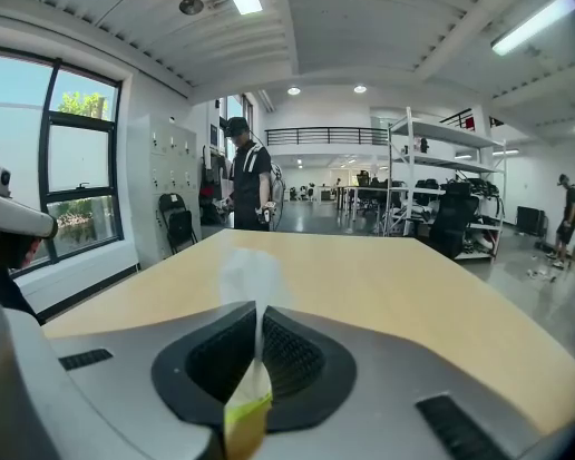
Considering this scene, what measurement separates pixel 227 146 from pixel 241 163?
3.201m

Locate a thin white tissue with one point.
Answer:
(251, 271)

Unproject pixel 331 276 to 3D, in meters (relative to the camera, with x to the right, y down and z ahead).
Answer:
(0.118, 0.125, 0.441)

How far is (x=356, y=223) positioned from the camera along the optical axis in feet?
10.645

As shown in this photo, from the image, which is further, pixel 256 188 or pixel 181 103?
pixel 181 103

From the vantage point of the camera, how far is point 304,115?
4.490m

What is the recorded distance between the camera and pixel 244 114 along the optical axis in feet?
13.550

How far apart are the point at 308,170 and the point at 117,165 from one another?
4.476 metres

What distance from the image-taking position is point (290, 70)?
1.798m

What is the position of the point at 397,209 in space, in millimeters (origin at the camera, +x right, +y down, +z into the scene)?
(1604, -277, 2265)

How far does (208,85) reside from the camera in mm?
1983

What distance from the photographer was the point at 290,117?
4535 millimetres

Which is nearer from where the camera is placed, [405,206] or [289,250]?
[289,250]

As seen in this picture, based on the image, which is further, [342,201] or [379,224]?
[342,201]

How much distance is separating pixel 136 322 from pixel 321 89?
6.122 m

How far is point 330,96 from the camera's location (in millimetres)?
4253

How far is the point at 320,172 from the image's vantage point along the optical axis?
4.788 meters

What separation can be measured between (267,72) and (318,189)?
339.1 centimetres
